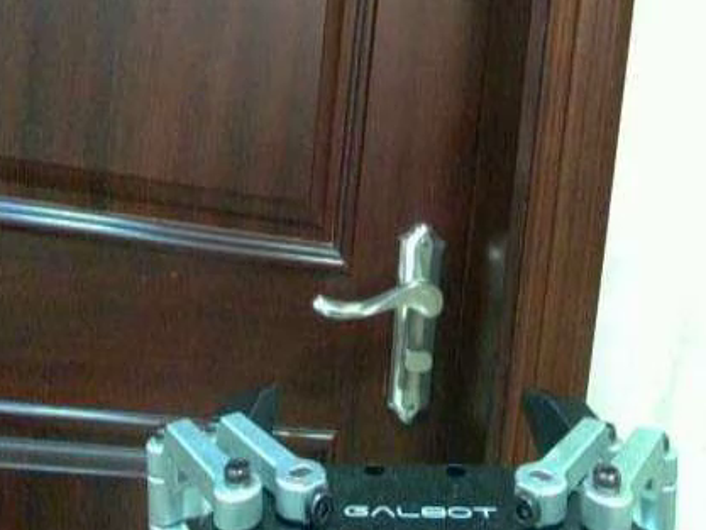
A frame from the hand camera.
- At what distance from the camera does the spot at pixel (x=596, y=134) appear, in inches?
- About 16.9 in.
- Please tell me the depth of the spot at pixel (x=446, y=151) as seen from the camera. (in inches)
- About 21.1 in from the camera.
- How far from the camera would you say the spot at pixel (x=378, y=314) is, in inches?
- About 21.4 in.
- Please verify whether the lens is less than 10 in from the spot at pixel (x=200, y=209). Answer yes or no.
- No.
- depth from camera for the spot at pixel (x=505, y=353)
(in inches)
- Looks like 18.1 in.
